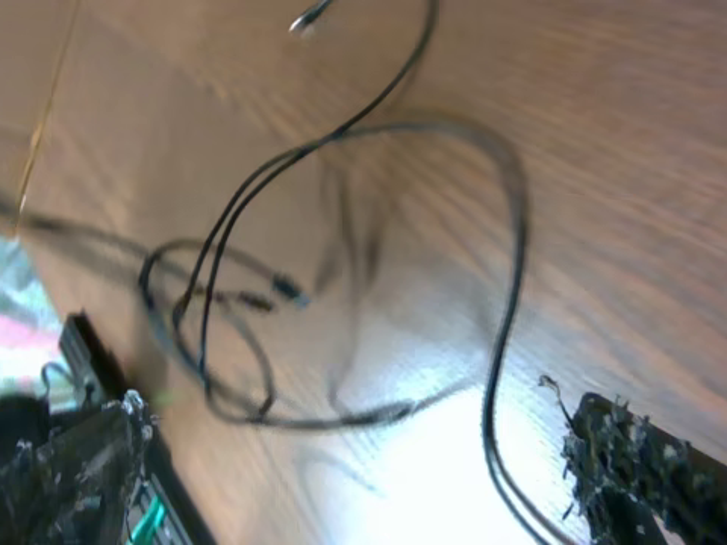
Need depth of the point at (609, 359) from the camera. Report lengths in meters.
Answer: 0.29 meters.
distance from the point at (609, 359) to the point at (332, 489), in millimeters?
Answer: Around 242 millimeters.
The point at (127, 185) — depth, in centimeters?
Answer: Close to 64 centimeters.
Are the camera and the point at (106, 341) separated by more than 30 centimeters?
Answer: yes
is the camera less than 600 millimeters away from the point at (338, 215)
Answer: yes
